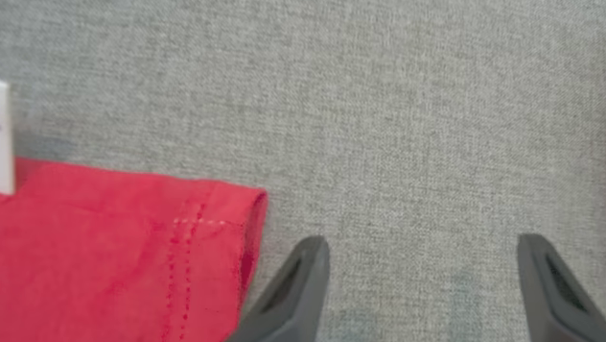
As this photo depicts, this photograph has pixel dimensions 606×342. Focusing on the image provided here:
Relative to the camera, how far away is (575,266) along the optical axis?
0.478ft

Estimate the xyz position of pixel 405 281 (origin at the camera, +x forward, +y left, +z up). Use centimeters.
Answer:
(14.0, -3.1, -3.4)

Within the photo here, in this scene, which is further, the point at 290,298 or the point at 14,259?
the point at 14,259

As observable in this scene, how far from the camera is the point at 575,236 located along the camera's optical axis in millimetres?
149

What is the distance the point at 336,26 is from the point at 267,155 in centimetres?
5.1

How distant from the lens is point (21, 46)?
15.0 centimetres

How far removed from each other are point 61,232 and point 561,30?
7.08 inches

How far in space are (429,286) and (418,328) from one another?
1.3cm

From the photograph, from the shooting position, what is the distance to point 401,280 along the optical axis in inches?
5.51

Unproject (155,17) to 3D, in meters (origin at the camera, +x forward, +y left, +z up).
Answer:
(0.156, 0.043, 0.045)

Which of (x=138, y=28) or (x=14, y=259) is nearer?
(x=14, y=259)

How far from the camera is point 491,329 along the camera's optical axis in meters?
0.138

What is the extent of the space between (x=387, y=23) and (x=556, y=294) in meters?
0.115

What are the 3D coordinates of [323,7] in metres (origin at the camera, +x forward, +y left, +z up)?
(0.164, -0.007, 0.054)

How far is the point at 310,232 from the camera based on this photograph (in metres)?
0.142

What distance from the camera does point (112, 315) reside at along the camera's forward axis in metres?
0.129

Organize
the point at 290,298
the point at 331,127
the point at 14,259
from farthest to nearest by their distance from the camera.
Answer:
the point at 331,127, the point at 14,259, the point at 290,298

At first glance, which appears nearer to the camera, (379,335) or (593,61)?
(379,335)

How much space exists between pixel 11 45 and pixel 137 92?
0.035 metres

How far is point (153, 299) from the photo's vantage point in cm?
13.0

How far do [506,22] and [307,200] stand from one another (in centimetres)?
10.2

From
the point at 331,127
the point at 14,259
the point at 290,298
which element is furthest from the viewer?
the point at 331,127

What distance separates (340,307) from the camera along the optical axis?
0.449ft
